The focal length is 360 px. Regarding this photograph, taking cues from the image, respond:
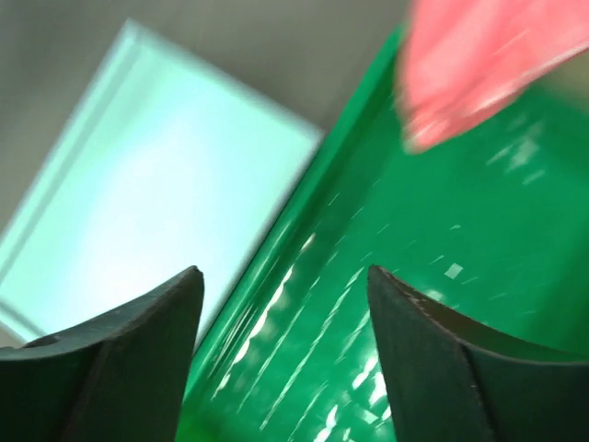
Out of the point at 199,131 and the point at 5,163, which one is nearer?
the point at 199,131

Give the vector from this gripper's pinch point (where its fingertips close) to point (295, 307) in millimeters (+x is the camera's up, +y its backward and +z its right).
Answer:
(-50, -156, 5)

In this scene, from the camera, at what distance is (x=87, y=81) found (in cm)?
33.8

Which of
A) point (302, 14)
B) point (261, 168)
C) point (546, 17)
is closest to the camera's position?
point (546, 17)

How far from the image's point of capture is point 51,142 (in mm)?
338

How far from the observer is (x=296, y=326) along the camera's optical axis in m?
0.304

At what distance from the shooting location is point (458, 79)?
17.4cm

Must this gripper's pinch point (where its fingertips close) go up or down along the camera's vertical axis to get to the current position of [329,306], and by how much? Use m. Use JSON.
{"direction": "down", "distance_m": 0.049}

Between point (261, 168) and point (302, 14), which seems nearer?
point (261, 168)

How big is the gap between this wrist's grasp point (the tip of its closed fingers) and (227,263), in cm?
11.6

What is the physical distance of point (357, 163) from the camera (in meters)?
0.307

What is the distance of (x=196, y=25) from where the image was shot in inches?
12.97

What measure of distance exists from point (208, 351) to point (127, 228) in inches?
4.22

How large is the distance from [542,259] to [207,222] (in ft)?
0.869

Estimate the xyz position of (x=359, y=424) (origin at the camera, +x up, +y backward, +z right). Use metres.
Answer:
(-0.165, -0.294, 0.053)

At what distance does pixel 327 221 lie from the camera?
0.307 metres

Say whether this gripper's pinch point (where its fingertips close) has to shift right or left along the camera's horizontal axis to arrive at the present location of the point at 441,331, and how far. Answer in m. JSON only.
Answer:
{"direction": "right", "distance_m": 0.037}

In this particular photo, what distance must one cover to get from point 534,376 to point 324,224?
0.260m

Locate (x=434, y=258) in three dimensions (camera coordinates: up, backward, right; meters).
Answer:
(-0.028, -0.296, 0.116)

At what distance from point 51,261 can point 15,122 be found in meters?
0.173

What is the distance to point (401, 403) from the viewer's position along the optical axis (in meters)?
0.101

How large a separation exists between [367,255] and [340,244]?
0.081 ft

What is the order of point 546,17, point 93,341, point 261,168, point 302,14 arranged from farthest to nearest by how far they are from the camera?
1. point 302,14
2. point 261,168
3. point 546,17
4. point 93,341

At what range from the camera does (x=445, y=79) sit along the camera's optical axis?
17.6 centimetres

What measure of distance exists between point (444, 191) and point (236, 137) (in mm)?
174

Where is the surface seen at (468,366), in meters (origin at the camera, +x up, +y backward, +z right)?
(-0.025, -0.064, 0.031)
